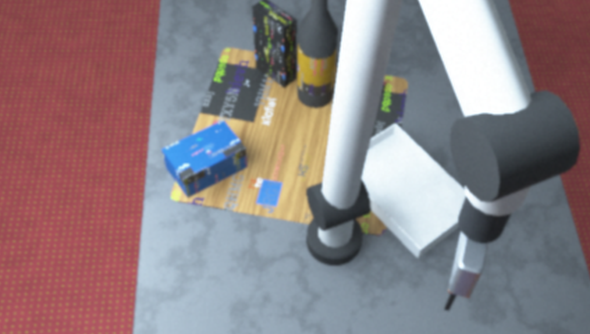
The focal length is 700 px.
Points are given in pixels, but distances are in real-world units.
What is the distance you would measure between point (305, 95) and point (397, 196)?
11.50 inches

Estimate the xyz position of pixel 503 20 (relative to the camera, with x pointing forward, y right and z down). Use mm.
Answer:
(1662, 500, -355)

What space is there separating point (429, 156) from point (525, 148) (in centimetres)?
81.7

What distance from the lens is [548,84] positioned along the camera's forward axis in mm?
2751

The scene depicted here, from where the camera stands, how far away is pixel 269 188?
1375 millimetres

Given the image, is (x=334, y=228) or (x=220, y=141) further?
(x=220, y=141)

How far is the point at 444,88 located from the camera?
153.3 cm

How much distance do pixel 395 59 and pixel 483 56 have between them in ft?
3.29

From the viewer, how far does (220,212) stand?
134.5 centimetres

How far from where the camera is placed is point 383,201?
135.7 centimetres

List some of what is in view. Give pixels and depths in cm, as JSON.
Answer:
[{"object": "box", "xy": [205, 157], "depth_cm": 133.6}, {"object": "bottle", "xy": [317, 49], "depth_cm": 135.2}, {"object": "tray", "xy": [411, 191], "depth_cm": 137.0}]

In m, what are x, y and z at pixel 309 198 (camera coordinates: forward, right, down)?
(1.193, 0.025, 0.053)

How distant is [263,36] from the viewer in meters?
1.45

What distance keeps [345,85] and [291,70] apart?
0.62m

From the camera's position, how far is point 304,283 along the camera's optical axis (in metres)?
1.26

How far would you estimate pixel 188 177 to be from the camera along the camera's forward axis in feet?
4.31
